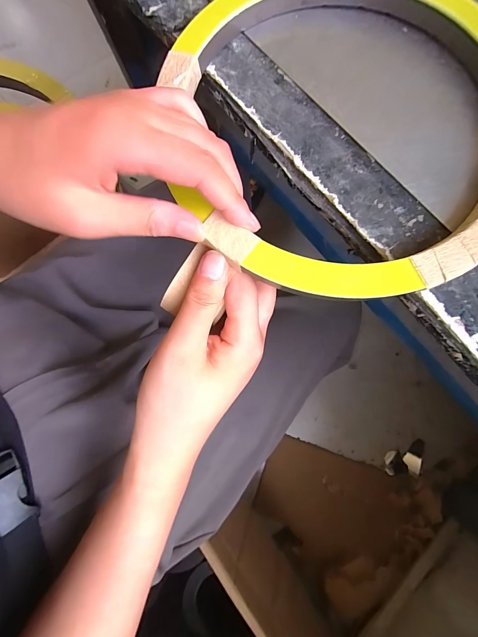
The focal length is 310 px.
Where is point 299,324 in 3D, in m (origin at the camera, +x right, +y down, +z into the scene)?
(0.072, 0.002, 0.374)

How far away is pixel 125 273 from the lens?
0.383m

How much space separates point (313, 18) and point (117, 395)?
348 mm

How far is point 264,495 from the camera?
0.875 m

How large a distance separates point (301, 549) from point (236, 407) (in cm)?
71.9

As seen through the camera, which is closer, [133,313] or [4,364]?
[4,364]

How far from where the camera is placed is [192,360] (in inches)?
6.75

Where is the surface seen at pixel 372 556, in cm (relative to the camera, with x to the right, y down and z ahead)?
(33.0, 57.0, 85.2)

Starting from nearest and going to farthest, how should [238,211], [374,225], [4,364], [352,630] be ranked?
[238,211] < [374,225] < [4,364] < [352,630]

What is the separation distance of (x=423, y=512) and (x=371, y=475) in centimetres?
13.4

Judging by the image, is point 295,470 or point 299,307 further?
point 295,470

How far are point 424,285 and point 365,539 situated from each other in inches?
36.10

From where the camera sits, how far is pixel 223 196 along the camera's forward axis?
14.4 centimetres

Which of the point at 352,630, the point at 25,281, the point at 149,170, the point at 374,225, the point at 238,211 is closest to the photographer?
the point at 149,170

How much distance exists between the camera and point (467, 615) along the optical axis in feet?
2.326

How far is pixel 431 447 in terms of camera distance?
0.890 metres

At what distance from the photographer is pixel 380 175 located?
0.587 ft

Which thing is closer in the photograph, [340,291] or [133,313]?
[340,291]

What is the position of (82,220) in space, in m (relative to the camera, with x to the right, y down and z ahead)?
(-0.074, -0.049, 0.140)

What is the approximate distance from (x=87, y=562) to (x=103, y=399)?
121mm

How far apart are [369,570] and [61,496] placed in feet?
2.826

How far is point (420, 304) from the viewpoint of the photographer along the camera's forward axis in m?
0.176

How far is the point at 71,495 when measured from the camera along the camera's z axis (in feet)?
0.885
